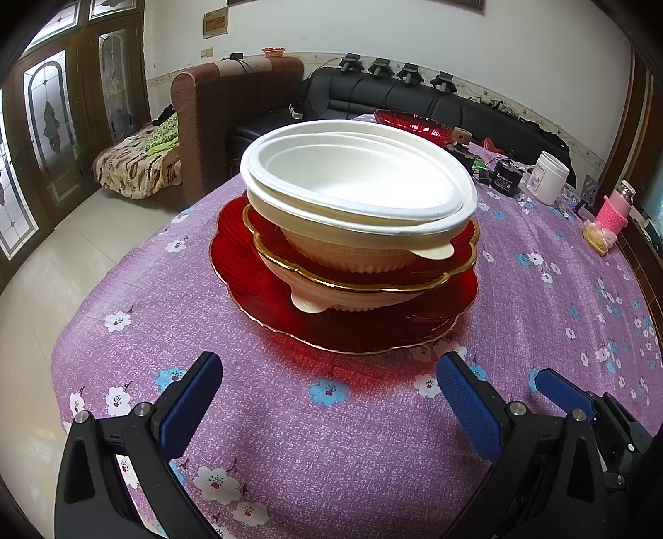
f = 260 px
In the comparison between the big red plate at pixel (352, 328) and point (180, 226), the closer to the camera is the big red plate at pixel (352, 328).
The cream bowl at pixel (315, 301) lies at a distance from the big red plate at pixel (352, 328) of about 1.0 inches.
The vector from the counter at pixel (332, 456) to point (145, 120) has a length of 136.0 inches.
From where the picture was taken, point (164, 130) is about 56.2 inches away.
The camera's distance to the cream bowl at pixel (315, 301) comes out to 5.3 inches.
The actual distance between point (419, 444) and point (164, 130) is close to 88.9 inches.
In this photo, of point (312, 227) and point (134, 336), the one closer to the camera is point (312, 227).
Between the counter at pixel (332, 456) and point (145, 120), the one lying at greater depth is point (145, 120).
